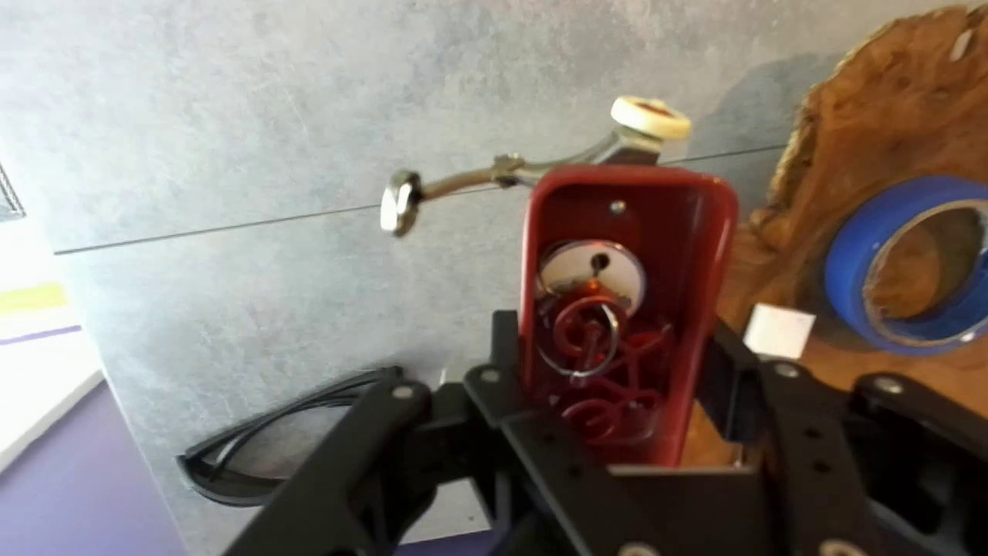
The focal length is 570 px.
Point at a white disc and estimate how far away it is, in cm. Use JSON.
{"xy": [567, 269], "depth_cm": 14.5}
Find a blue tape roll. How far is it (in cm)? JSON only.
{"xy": [938, 330], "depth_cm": 31.1}
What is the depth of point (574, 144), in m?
0.284
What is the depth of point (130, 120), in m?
0.261
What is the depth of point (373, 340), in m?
0.314
